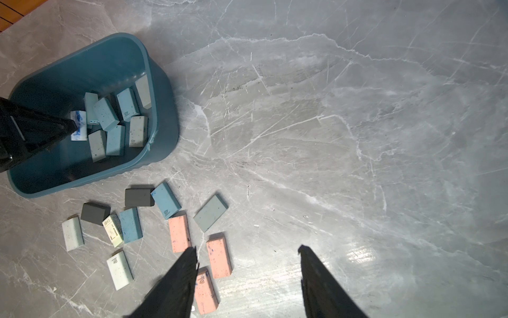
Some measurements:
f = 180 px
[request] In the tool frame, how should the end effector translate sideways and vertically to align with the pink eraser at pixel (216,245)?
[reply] 4.4cm left, then 11.7cm down
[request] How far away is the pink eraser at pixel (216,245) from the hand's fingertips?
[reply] About 15.9cm
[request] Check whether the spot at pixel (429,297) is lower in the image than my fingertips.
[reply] Yes
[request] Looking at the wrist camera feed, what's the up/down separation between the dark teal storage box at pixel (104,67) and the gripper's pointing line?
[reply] 7.8cm up
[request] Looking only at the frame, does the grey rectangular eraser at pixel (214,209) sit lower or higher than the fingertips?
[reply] Higher
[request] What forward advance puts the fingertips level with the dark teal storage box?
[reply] About 23.0cm
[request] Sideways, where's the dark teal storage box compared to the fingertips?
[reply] 21.9cm left
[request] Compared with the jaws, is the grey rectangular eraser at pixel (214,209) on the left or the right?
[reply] Left
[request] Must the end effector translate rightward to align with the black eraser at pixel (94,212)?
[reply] No
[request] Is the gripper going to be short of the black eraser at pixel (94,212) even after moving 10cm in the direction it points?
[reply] Yes
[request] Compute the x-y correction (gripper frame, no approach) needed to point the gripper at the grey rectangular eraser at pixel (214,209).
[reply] 4.8cm left, then 8.0cm down
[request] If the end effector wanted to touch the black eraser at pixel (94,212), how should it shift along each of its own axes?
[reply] 24.5cm left, then 11.3cm down, then 14.9cm forward
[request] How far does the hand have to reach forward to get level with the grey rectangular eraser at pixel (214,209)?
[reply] About 12.2cm
